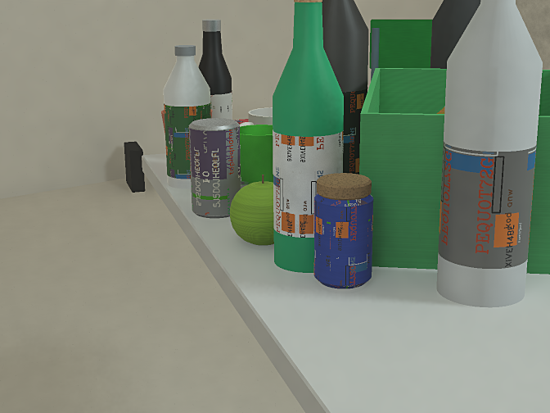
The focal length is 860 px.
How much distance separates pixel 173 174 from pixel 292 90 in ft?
1.405

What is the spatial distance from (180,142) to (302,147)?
39.6cm

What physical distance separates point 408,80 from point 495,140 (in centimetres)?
48.0

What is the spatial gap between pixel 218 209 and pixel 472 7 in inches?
19.51

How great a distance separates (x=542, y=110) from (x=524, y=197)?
0.466m

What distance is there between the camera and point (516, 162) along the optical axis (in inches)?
31.24

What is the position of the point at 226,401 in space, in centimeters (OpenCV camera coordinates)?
(-12.3, 49.1, 216.4)

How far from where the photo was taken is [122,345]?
2481 millimetres

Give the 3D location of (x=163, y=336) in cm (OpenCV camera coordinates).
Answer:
(-33.1, 38.4, 253.6)

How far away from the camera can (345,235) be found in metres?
0.859

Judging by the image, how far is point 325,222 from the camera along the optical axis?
86.3cm

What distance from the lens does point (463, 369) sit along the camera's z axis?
0.707m

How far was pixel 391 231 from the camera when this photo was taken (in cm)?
92.9

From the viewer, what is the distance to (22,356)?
242.2cm

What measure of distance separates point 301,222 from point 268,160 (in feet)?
1.138

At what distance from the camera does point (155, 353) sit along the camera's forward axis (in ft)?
7.963

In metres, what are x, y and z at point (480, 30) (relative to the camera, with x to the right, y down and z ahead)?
(0.187, -0.161, 0.781)

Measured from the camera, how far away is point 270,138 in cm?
123.3
